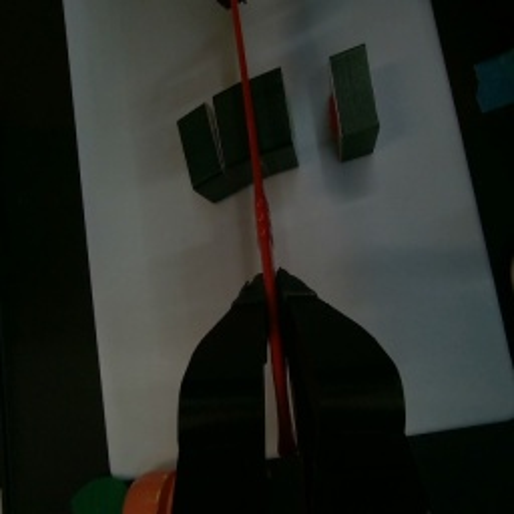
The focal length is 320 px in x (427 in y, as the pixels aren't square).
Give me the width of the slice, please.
2.0 centimeters

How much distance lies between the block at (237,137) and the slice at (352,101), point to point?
6.5 centimeters

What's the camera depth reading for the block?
18.0 centimeters

